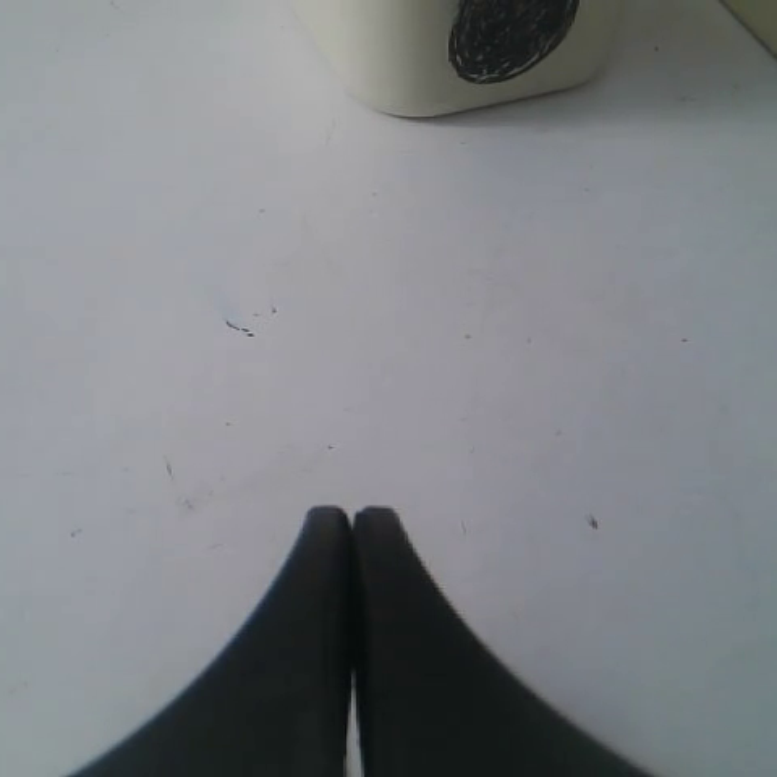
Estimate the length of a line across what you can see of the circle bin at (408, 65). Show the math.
True size ~ 14.3 cm
Opposite edges: (329, 59), (602, 59)
Size in pixels = 602 - 329 = 273 px
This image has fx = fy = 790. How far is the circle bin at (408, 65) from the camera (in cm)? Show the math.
Distance = focal length * true size / size in pixels = 790 * 14.3 / 273 = 41.4 cm
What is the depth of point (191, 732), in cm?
6.5
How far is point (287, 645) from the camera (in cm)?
8.0
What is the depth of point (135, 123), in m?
0.42
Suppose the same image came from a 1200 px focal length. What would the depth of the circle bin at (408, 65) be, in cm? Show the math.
Distance = focal length * true size / size in pixels = 1200 * 14.3 / 273 = 62.9 cm
